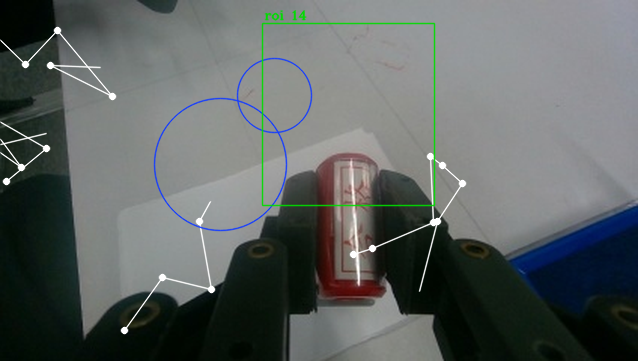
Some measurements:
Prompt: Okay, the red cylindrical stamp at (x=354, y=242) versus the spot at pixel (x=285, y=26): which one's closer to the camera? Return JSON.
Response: {"answer": "red cylindrical stamp at (x=354, y=242)"}

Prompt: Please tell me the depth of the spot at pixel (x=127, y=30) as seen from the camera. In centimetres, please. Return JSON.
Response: {"answer_cm": 25.4}

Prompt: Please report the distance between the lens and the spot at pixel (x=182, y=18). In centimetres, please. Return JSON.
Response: {"answer_cm": 26.0}

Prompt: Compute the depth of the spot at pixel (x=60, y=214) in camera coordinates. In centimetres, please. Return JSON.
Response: {"answer_cm": 26.2}

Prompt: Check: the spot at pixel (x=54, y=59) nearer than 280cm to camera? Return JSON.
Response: {"answer": true}

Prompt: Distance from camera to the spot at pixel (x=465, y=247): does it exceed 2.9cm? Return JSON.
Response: {"answer": true}

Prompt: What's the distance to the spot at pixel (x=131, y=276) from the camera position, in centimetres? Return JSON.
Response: {"answer_cm": 16.2}

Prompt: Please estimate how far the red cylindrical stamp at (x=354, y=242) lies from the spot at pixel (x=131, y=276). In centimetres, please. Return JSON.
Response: {"answer_cm": 12.8}

